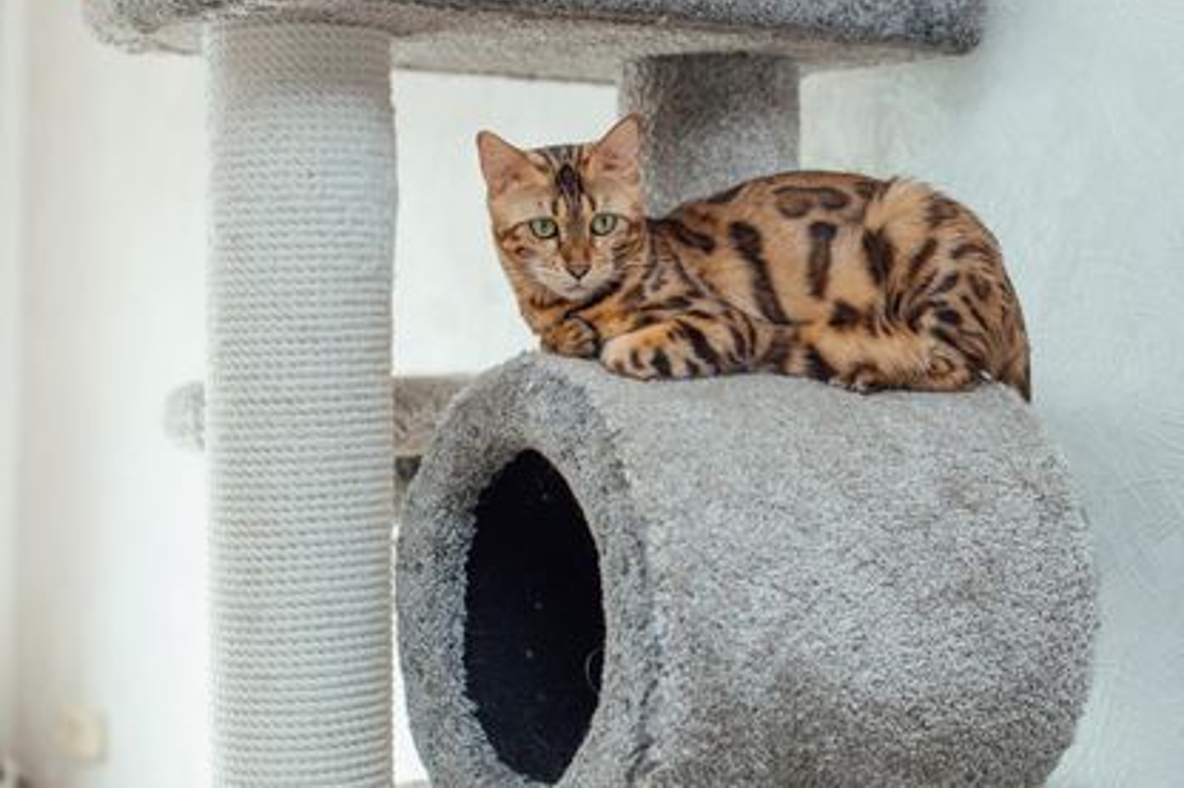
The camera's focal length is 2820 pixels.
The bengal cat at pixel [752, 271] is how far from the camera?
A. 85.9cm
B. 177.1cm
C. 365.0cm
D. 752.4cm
B.
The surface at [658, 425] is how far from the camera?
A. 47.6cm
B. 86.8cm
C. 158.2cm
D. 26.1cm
C.
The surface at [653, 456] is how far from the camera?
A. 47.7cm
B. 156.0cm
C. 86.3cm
B.
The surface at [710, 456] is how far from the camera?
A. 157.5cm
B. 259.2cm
A.
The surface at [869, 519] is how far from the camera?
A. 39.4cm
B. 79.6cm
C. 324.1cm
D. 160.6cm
D.
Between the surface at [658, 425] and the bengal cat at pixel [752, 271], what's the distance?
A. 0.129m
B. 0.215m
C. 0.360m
B.
